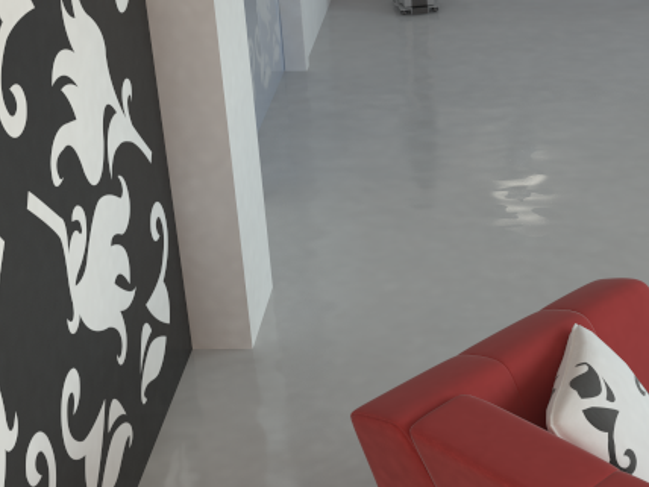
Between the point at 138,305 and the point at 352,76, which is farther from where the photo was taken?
the point at 352,76

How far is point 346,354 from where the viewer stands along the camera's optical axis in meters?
4.45

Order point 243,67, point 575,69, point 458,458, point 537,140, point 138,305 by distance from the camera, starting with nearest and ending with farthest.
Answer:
1. point 458,458
2. point 138,305
3. point 243,67
4. point 537,140
5. point 575,69

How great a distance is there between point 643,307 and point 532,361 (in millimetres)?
425

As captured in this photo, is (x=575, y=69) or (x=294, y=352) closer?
(x=294, y=352)

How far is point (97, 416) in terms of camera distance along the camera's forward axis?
358cm

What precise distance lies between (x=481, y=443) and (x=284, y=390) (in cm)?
159

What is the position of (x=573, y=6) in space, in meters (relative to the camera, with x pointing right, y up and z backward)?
(1.39, 1.32, -7.36)

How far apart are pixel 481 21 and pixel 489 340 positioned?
4299mm

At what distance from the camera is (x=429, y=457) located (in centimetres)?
282

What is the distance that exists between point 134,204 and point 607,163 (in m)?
2.42

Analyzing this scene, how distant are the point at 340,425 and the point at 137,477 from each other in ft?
2.01

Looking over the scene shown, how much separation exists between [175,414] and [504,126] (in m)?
2.39

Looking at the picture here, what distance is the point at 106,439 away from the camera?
3653 mm

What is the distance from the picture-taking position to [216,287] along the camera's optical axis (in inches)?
174

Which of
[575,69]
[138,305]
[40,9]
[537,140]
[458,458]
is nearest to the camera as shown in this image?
[458,458]

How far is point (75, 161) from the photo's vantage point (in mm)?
3385

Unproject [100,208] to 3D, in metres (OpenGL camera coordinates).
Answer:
(-0.58, 0.09, -3.59)

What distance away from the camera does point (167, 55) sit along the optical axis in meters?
4.06

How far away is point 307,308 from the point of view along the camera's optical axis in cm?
472

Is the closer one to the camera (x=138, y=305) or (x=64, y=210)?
(x=64, y=210)

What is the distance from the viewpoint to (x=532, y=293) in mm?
4690

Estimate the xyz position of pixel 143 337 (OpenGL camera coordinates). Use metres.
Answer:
(-0.52, -0.27, -3.98)
